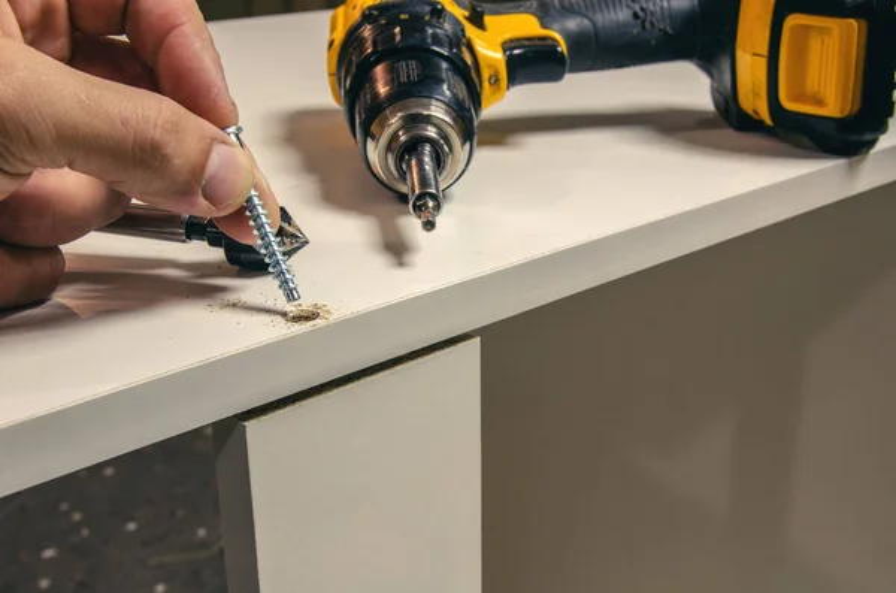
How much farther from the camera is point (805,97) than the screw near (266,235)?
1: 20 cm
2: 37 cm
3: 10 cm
3
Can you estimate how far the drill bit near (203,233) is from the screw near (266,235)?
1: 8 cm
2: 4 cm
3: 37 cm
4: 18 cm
2
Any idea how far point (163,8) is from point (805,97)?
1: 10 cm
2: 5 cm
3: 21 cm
3
